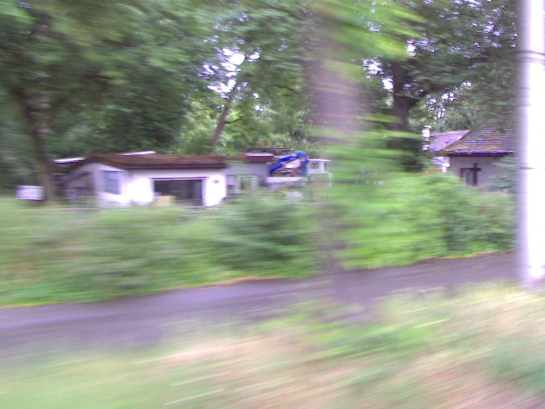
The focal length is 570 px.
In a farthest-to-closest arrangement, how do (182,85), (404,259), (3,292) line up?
1. (182,85)
2. (404,259)
3. (3,292)

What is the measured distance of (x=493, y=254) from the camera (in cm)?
1049

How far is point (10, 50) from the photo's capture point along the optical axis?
18.3m

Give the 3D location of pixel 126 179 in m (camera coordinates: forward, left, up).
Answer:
(18.35, 4.48, 0.75)

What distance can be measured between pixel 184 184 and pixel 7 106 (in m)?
6.79

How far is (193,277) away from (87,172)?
1539 centimetres

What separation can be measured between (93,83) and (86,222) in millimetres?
12964

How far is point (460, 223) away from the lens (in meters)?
10.4

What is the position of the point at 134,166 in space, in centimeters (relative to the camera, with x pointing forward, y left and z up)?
(1808, 416, 113)

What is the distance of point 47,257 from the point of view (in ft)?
23.8

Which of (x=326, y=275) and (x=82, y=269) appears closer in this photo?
(x=82, y=269)

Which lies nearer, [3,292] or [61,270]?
[3,292]

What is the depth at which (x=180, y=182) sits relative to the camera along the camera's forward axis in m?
22.9

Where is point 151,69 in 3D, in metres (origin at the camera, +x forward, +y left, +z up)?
(16.33, 3.32, 3.62)

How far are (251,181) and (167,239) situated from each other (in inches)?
650

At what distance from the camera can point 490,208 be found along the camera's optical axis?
34.4ft

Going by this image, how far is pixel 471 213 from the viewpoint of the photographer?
10642mm

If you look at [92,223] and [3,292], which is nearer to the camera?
[3,292]

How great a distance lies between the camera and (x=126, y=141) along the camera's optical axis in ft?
108

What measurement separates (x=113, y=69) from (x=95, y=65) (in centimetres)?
123

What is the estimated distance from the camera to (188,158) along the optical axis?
20019mm

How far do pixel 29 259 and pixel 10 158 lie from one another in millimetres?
13816

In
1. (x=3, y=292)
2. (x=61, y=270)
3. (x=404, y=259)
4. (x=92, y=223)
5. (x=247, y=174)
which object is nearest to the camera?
(x=3, y=292)
